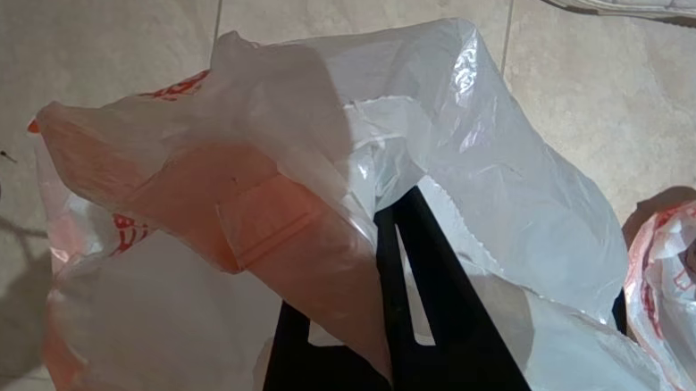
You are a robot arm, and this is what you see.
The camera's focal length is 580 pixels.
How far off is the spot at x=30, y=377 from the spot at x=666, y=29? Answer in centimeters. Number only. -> 77.2
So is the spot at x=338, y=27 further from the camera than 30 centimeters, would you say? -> yes
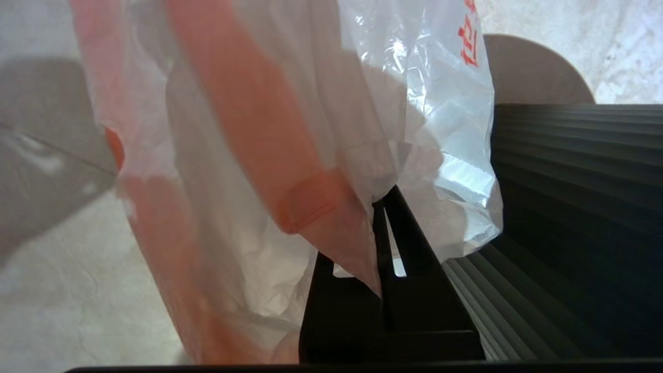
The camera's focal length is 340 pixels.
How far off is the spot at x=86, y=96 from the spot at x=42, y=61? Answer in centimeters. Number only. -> 3.7
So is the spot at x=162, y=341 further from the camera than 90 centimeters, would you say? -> no
